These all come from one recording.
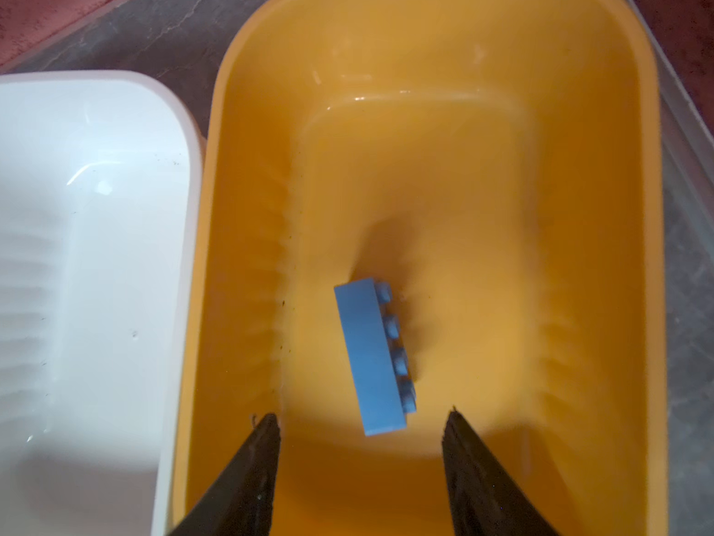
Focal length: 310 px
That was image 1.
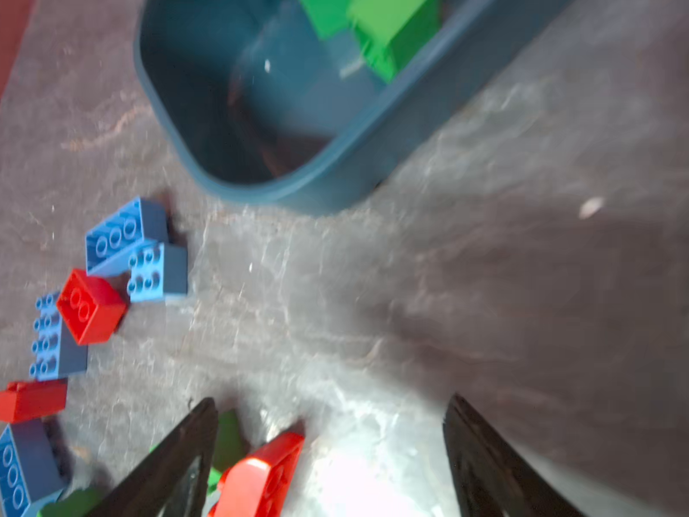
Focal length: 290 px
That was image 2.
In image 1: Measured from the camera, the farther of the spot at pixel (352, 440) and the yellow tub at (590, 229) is the spot at pixel (352, 440).
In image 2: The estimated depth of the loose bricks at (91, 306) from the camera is 201 mm.
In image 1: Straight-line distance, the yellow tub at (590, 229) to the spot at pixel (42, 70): 368 mm.
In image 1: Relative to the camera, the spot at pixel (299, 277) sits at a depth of 180 mm.
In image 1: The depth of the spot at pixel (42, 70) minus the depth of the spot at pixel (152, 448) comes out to 37 mm.
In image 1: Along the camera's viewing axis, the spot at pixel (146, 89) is 133 mm out.
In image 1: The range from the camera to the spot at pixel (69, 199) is 207 mm.
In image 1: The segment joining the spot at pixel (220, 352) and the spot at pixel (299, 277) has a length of 60 mm.
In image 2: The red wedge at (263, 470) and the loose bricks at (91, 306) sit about 176 mm from each other.
